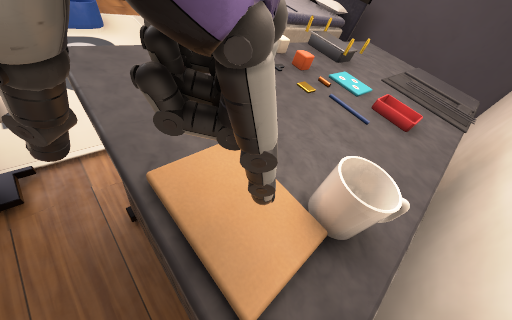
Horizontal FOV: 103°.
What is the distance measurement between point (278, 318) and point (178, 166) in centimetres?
22.4

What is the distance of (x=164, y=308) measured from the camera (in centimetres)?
77.4

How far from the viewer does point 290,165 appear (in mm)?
388

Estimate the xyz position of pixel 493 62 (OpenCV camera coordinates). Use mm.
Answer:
(2309, -948, 2005)

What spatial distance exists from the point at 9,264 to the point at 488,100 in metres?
3.674

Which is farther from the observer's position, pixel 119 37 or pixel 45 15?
pixel 119 37

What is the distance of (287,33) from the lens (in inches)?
76.73

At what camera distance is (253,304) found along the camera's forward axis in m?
0.212

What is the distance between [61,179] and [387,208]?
129.9 centimetres

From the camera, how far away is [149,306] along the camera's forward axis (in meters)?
0.766

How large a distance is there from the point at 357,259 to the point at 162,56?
342mm

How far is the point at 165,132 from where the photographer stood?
16.9 cm

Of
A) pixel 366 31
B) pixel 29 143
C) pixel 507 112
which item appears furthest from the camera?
pixel 366 31

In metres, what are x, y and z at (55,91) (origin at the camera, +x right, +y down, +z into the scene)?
(-0.129, -0.044, 0.132)

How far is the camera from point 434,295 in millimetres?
571

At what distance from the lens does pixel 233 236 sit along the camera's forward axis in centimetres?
25.2

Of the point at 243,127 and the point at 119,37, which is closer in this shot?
the point at 243,127

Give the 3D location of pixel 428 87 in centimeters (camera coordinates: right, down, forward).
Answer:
(82.6, -34.7, 98.7)

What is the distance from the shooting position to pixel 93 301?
73.3 centimetres

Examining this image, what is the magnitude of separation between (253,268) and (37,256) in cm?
100.3

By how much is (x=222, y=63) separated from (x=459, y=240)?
0.967 meters

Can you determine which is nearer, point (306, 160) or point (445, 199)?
point (306, 160)

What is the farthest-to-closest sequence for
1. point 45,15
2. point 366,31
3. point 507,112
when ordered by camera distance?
point 366,31 > point 507,112 > point 45,15
